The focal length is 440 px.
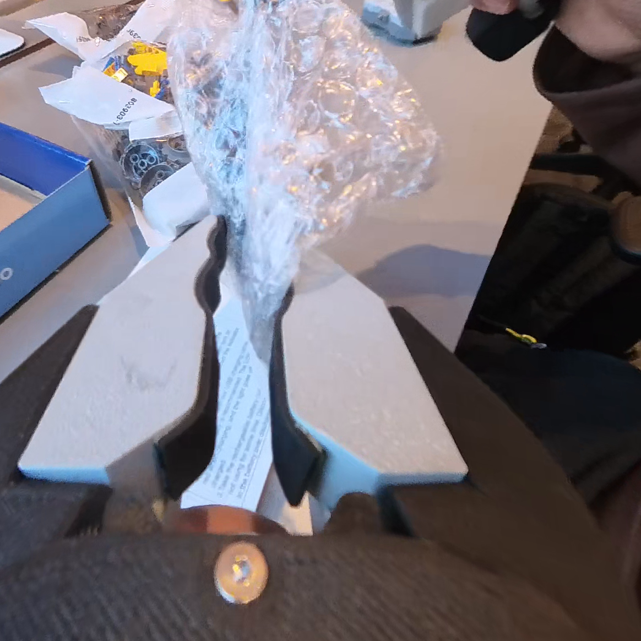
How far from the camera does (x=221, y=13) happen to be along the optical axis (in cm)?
11.9

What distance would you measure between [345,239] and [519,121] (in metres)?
0.241

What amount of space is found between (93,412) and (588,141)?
0.277 metres

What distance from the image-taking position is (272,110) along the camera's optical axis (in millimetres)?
105

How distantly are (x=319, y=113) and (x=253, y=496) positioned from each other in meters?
0.181

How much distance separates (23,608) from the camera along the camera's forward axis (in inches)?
1.83

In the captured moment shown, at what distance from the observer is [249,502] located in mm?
221

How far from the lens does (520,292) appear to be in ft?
2.729

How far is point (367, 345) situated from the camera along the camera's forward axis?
89mm

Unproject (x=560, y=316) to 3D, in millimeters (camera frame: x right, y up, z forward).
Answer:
(382, 15, 809)

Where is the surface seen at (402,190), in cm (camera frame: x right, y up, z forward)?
(1.9, 3.2, 10.8)

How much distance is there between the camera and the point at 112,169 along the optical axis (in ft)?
1.066

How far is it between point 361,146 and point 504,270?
2.610 ft

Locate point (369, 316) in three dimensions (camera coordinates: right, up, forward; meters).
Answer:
(0.009, 0.002, 0.096)

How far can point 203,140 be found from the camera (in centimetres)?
12.2

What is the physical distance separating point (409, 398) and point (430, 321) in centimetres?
22.2

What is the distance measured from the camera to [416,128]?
4.11 inches
